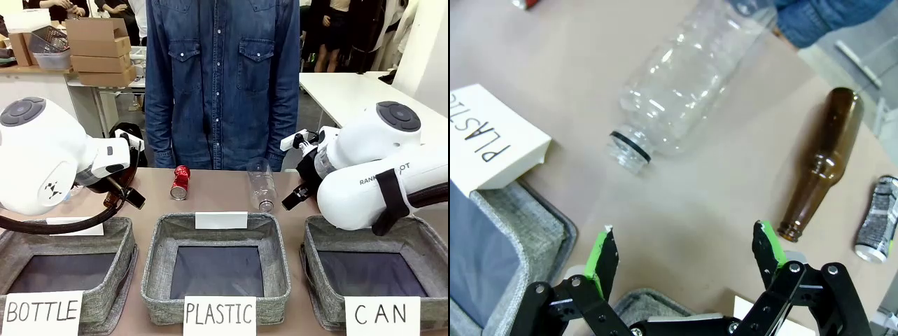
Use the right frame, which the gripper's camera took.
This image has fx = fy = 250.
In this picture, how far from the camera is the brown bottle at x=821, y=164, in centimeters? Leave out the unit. 23.3
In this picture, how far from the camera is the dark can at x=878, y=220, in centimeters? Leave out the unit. 25.2
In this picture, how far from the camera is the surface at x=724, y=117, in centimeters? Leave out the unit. 27.0
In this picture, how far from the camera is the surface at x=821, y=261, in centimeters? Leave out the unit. 26.9
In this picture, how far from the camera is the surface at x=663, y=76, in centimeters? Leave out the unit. 26.6
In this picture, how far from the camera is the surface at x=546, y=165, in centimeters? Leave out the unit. 24.2
